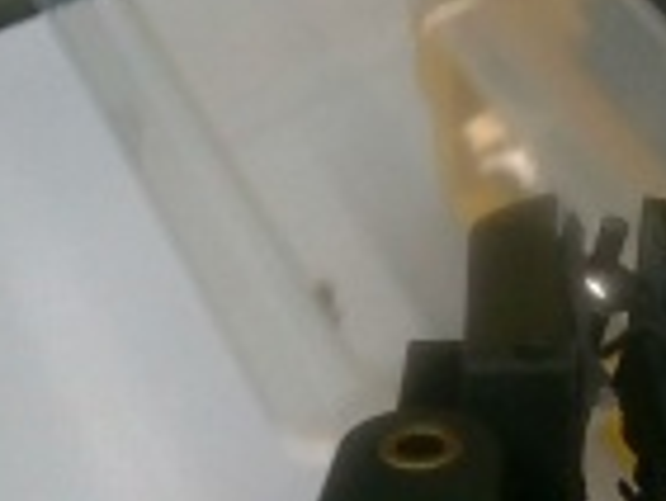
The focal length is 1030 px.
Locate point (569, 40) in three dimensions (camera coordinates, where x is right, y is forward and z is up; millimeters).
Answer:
(46, 196, 41)

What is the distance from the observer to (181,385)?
35.2cm

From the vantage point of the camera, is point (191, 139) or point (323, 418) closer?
point (323, 418)

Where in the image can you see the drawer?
(205, 120)

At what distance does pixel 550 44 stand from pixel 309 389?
4.21 inches

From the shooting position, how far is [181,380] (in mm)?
353

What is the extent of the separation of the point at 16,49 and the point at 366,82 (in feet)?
0.47

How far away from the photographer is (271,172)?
1.291 ft

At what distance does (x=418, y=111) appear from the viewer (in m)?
0.40

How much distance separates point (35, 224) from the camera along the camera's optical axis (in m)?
0.39

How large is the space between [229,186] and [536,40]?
0.313 ft

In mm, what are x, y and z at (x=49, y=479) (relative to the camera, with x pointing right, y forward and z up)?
(-87, 341, -72)

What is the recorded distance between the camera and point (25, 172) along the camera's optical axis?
15.99 inches

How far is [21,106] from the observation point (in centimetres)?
42.4

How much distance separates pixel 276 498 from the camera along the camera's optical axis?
1.075 ft

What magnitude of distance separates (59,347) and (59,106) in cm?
10.7
